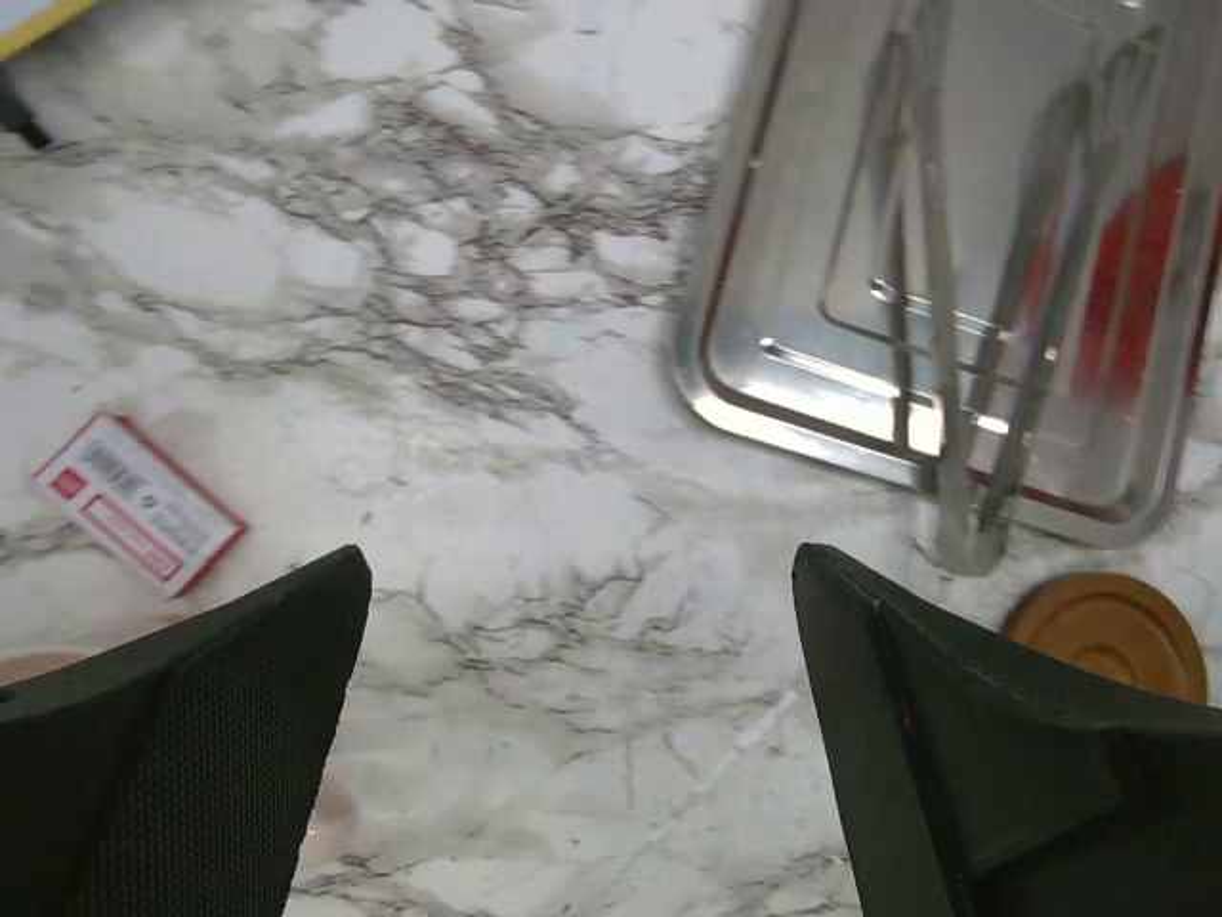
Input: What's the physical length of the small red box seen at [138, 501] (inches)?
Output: 2.9
